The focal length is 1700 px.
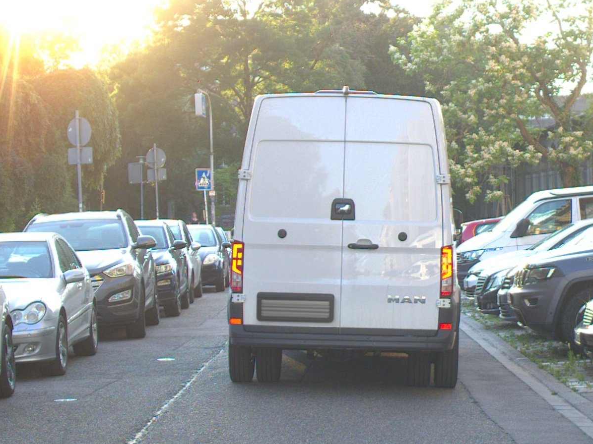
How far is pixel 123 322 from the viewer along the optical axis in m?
21.5

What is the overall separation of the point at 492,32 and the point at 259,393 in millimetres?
46241

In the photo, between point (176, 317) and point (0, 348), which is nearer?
point (0, 348)

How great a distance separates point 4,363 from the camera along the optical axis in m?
13.8

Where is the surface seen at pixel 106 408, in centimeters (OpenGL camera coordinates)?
(-152, -148, -1366)

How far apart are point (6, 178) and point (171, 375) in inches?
798

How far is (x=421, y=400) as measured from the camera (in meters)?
14.2

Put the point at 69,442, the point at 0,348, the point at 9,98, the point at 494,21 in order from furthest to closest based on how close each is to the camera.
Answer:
the point at 494,21
the point at 9,98
the point at 0,348
the point at 69,442

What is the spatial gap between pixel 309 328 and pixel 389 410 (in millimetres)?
1046

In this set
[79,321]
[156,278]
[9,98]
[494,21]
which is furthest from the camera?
[494,21]

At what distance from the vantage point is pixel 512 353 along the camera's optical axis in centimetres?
1975

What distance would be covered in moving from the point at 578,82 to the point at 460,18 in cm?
665

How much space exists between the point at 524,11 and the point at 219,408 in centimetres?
4839

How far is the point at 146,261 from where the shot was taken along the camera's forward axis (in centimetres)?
2192

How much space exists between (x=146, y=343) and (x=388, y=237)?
7.41 meters

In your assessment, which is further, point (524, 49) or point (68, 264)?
point (524, 49)

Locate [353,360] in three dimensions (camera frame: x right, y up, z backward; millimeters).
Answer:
(504, -1218, -15044)

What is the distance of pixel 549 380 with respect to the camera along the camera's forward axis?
16.5 metres

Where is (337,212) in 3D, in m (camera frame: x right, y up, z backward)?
(0.34, 0.07, -14.04)

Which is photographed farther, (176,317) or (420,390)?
(176,317)

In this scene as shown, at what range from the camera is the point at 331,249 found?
14034 mm

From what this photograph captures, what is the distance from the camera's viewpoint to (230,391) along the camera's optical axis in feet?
48.2

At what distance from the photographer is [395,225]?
46.0 ft
